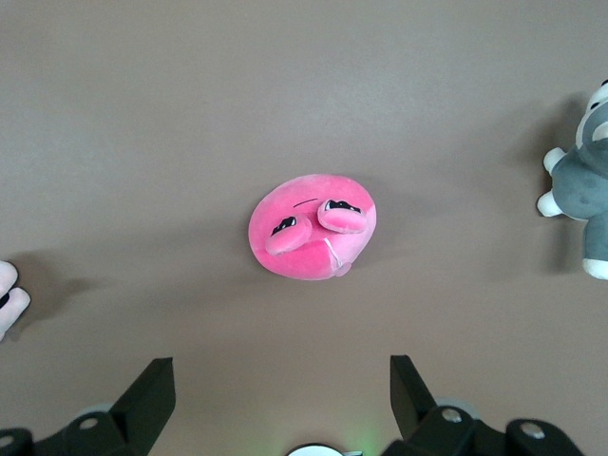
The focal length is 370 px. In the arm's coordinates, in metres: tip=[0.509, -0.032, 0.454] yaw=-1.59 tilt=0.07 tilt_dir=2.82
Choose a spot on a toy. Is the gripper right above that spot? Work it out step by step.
Toy: at (313, 223)
Where the gripper would land: (299, 240)
Gap right in the image ≈ 0.018 m
Gap up in the image ≈ 0.013 m
Image right, in the arm's axes = (cos(yaw), sin(yaw)) = (cos(-1.59), sin(-1.59)) = (-0.019, -1.000)
Image up, in the arm's axes = (-sin(yaw), cos(yaw)) = (1.000, -0.019)
Move = gap right * image right + gap up * image up = 0.018 * (-0.019, -1.000) + 0.013 * (1.000, -0.019) = (0.013, -0.018) m
Target = tip + move = (0.509, -0.032) + (0.013, -0.018) = (0.522, -0.050) m
Length of the move = sqrt(0.013^2 + (-0.018)^2) = 0.022 m
Lined up (within 0.02 m)? 0.022 >= 0.02, so no
